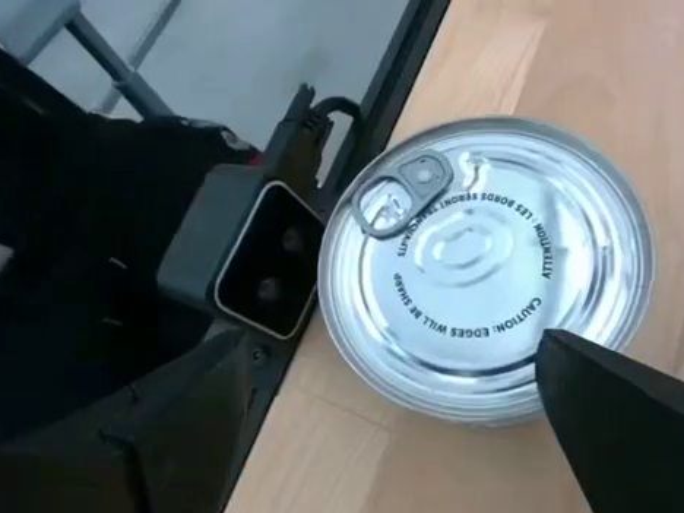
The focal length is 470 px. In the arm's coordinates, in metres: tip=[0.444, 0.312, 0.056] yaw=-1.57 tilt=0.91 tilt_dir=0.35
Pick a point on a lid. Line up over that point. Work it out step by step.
Lid: at (491, 271)
Where the gripper would land: (396, 348)
Offset right in the picture ≈ 0.024 m
Offset up in the picture ≈ 0.016 m
Picture right, in the arm's axes = (cos(yaw), sin(yaw)) = (cos(-1.57), sin(-1.57)) = (0.001, -1.000)
Picture up, in the arm's axes = (-sin(yaw), cos(yaw)) = (1.000, 0.001)
Move = offset right × picture right + offset up × picture up = 0.024 × (0.001, -1.000) + 0.016 × (1.000, 0.001) = (0.016, -0.024) m
New position = tip + move = (0.444, 0.312) + (0.016, -0.024) = (0.460, 0.288) m
Length of the move = √(0.016² + (-0.024)²) = 0.029 m
Lined up to begin with (within 0.02 m)? 0.029 ≥ 0.02, so no
